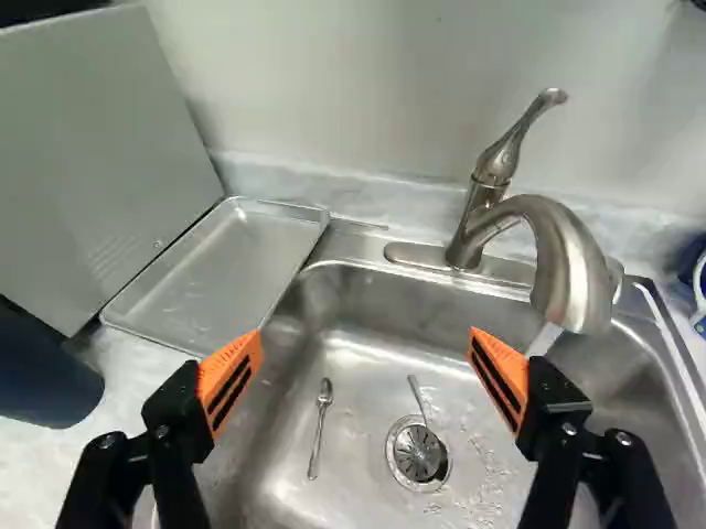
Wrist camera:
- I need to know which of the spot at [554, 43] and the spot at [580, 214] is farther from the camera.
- It would be the spot at [580, 214].
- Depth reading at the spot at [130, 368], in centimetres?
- Depth: 33.4 centimetres.
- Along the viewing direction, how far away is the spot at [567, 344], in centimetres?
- About 41.6 centimetres from the camera.
